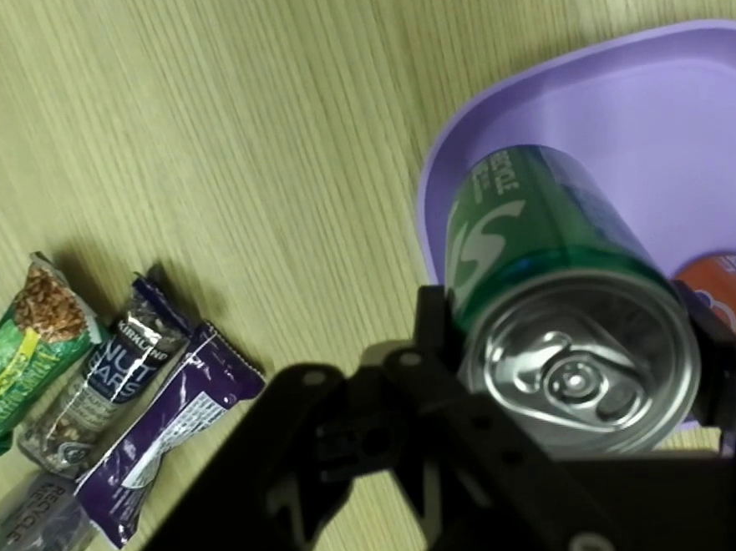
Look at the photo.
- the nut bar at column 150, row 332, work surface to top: 0.021 meters
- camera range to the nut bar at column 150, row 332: 0.317 meters
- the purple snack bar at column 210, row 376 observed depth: 0.325 meters
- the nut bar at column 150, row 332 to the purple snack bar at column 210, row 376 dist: 0.038 meters
